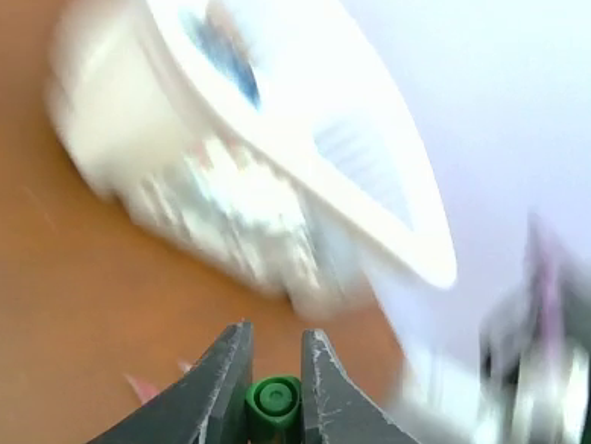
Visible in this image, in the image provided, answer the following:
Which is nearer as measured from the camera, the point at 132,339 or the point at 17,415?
the point at 17,415

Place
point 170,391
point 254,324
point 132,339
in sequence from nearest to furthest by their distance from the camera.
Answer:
point 170,391 → point 132,339 → point 254,324

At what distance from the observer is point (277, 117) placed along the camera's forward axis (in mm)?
742

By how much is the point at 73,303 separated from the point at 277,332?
0.742ft

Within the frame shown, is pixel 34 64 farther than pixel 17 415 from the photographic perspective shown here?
Yes

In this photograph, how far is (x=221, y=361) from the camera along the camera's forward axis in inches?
4.45

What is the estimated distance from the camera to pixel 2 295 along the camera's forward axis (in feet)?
1.251

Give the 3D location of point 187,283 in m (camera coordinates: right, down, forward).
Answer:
(-0.095, 0.054, 0.523)

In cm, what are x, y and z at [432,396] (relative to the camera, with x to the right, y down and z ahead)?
(4.9, 6.2, 20.8)

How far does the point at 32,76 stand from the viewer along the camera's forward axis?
1.632 feet

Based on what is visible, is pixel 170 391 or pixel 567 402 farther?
pixel 567 402

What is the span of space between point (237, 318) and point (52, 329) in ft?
0.630

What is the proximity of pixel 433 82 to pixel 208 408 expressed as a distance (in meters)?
0.777

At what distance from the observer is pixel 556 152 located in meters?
0.741

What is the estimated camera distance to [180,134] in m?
0.421

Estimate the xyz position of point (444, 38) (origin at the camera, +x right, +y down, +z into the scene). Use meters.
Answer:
(0.200, -0.245, 0.796)

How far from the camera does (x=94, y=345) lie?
1.367 feet

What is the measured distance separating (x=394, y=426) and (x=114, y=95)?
40.4 centimetres

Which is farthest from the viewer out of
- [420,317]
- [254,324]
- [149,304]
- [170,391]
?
[420,317]

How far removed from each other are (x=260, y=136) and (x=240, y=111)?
0.070ft

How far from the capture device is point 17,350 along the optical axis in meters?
0.371

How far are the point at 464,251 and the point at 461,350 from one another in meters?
0.142

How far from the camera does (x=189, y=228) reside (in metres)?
0.514
